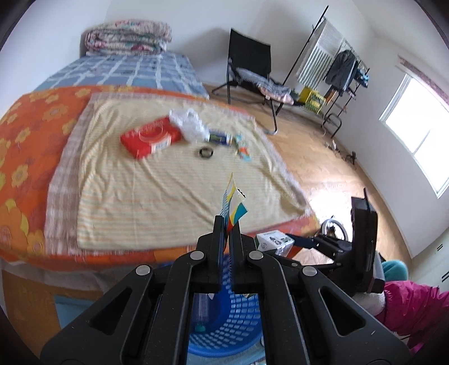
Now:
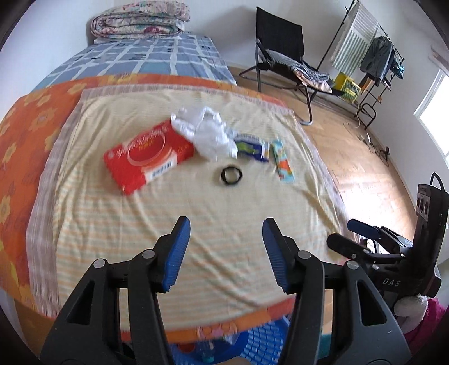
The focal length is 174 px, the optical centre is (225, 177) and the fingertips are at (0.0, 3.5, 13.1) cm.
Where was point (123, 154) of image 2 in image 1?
[136, 135]
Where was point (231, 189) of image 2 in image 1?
[205, 160]
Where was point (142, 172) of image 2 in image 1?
[150, 145]
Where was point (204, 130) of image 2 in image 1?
[188, 122]
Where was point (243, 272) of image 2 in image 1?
[216, 207]
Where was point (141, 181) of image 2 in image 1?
[149, 151]
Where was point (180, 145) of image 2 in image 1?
[173, 130]
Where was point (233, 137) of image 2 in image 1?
[207, 130]
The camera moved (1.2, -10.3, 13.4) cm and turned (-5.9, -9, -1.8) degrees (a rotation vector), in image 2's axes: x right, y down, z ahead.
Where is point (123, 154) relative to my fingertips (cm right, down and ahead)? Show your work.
Match in image 1: (136, 135)
Lens distortion: noticeable, but triangulation still works here
Without the rotation = (136, 135) rotated by (5.9, 9, 1.8) degrees = (168, 117)
Shift in x = 168 - 123 = 45 px
Pixels from centre = 168 - 225 = -57 px
Depth = (focal length · move right - pixels from centre · move ahead) / shift = (174 · 1.2 - (-57) · 13.4) / 45 = (208.8 - (-763.8)) / 45 = 972.6 / 45 = 21.6 cm
Right of the camera ≈ -14.6 cm
Down from the camera ≈ -3.3 cm
Offset = (right, down, depth) - fingertips = (-14.6, -3.3, 21.6) - (0.0, 3.5, 13.1) = (-14.6, -6.8, 8.5) cm
Would closing now pinch that exact spot? no
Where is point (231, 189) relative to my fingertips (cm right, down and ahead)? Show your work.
Match in image 1: (205, 160)
Lens distortion: small
Without the rotation = (205, 160) rotated by (5.9, 9, 1.8) degrees = (233, 142)
Shift in y = 142 - 189 = -47 px
Pixels from centre = 142 - 177 = -35 px
Depth = (focal length · move down - pixels from centre · move ahead) / shift = (174 · (-10.3) - (-35) · 13.4) / (-47) = (-1792.2 - (-469)) / (-47) = -1323.2 / (-47) = 28.2 cm
Right of the camera = (x - centre x) · depth / focal length = (231 - 225) · 28.2 / 174 = 1.0 cm
Down from the camera = (y - centre y) · depth / focal length = (189 - 177) · 28.2 / 174 = 1.9 cm
Offset = (right, down, depth) - fingertips = (1.0, 1.9, 28.2) - (0.0, 3.5, 13.1) = (1.0, -1.6, 15.1) cm
Would closing now pinch that exact spot? no
